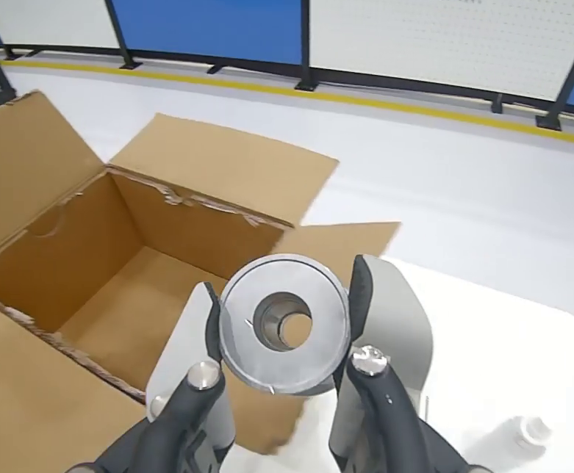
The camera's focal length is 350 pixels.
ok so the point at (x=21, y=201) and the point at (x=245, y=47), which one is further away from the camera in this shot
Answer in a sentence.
Comparing the point at (x=21, y=201) with the point at (x=245, y=47), the object at greater depth is the point at (x=245, y=47).
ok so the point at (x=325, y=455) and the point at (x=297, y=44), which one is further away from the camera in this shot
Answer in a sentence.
Comparing the point at (x=325, y=455) with the point at (x=297, y=44), the object at greater depth is the point at (x=297, y=44).
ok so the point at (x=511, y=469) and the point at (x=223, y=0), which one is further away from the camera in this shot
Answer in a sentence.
Comparing the point at (x=511, y=469) with the point at (x=223, y=0), the object at greater depth is the point at (x=223, y=0).
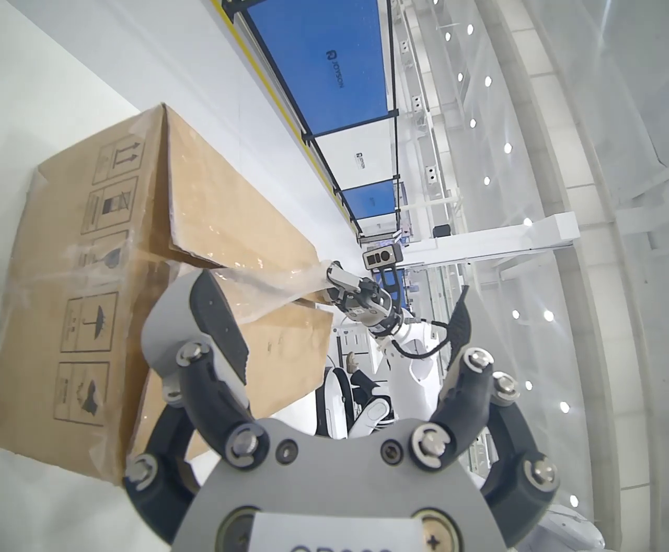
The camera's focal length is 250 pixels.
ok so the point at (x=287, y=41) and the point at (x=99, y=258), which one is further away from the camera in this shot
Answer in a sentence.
Comparing the point at (x=287, y=41) with the point at (x=99, y=258), the object at greater depth is the point at (x=287, y=41).
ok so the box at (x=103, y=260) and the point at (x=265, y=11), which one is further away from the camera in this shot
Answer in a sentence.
Comparing the box at (x=103, y=260) with the point at (x=265, y=11), the object at greater depth is the point at (x=265, y=11).
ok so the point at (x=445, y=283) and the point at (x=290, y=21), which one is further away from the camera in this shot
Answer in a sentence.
Comparing the point at (x=445, y=283) with the point at (x=290, y=21), the object at greater depth is the point at (x=445, y=283).
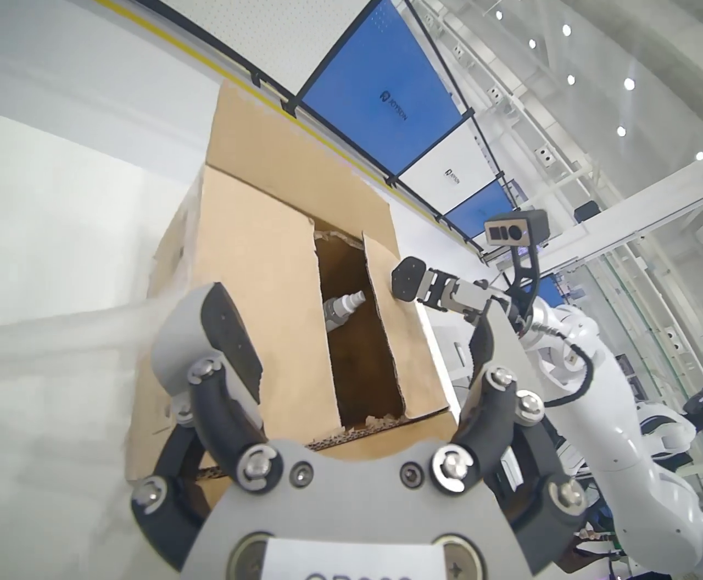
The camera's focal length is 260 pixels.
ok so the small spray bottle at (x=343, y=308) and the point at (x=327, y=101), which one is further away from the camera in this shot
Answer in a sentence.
Comparing the small spray bottle at (x=343, y=308) with the point at (x=327, y=101), the object at greater depth is the point at (x=327, y=101).
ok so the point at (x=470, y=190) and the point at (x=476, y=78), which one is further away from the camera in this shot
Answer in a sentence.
Comparing the point at (x=470, y=190) with the point at (x=476, y=78), the object at greater depth is the point at (x=476, y=78).
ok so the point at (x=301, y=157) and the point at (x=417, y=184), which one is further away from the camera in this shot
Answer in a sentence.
Comparing the point at (x=301, y=157) with the point at (x=417, y=184), the object at greater depth is the point at (x=417, y=184).
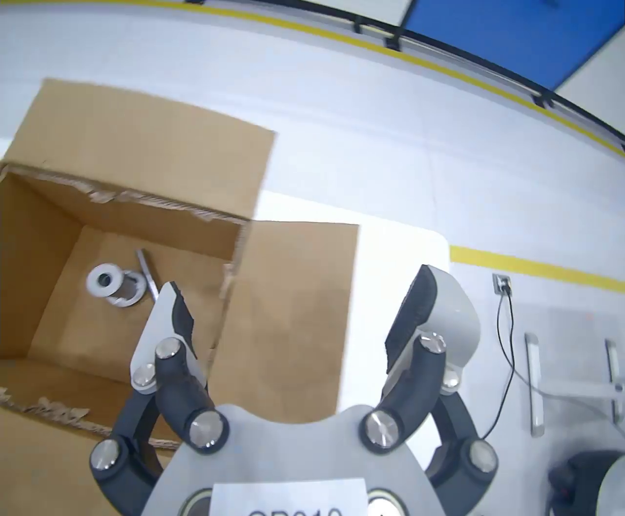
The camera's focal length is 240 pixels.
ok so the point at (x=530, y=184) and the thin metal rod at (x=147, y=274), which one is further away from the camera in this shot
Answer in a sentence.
Comparing the point at (x=530, y=184) with the thin metal rod at (x=147, y=274), the object at greater depth is the point at (x=530, y=184).
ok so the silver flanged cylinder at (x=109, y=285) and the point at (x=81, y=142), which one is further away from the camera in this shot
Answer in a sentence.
Comparing the silver flanged cylinder at (x=109, y=285) with the point at (x=81, y=142), the object at greater depth is the silver flanged cylinder at (x=109, y=285).
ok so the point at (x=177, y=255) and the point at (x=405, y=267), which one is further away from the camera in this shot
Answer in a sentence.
Comparing the point at (x=177, y=255) with the point at (x=405, y=267), the object at greater depth is the point at (x=405, y=267).
